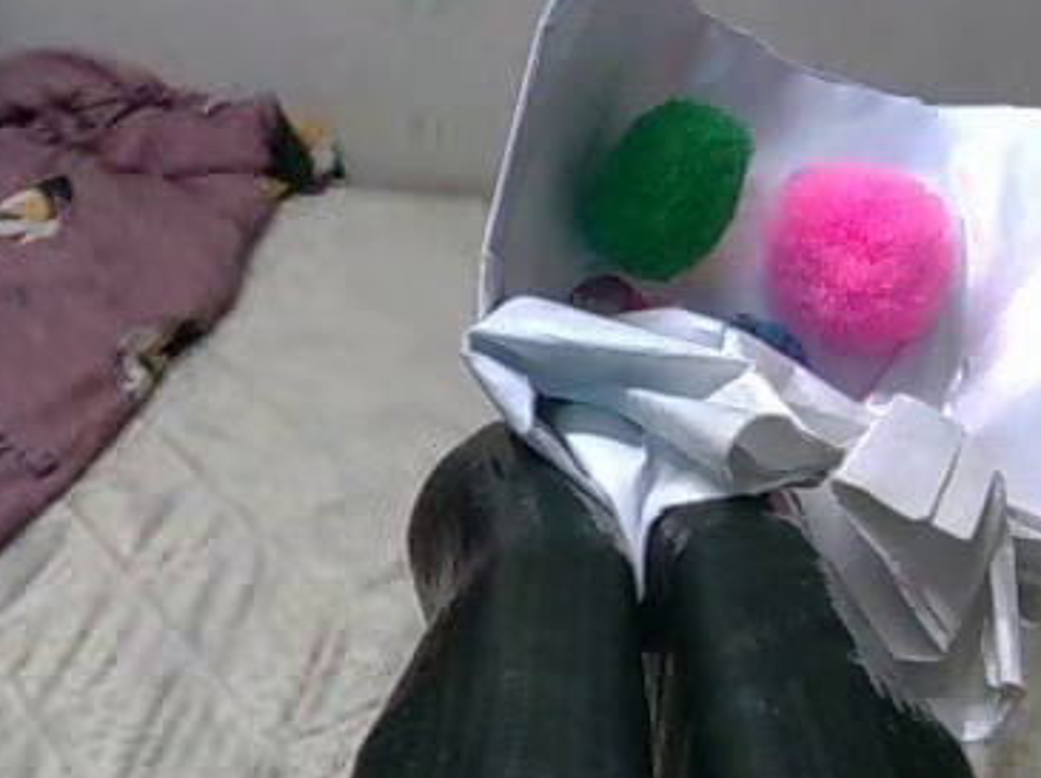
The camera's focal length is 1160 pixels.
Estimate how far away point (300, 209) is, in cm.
133.1
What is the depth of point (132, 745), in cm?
62.9
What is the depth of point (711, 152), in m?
0.129
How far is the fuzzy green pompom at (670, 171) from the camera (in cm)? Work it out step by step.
Actual span ≈ 2.2 cm
Opposite edges: (621, 271), (705, 102)
Apparent span = √((705 - 621)² + (271 - 102)²) = 189 px
Distance = focal length · actual span / apparent span = 1160 · 2.2 / 189 = 13.5 cm
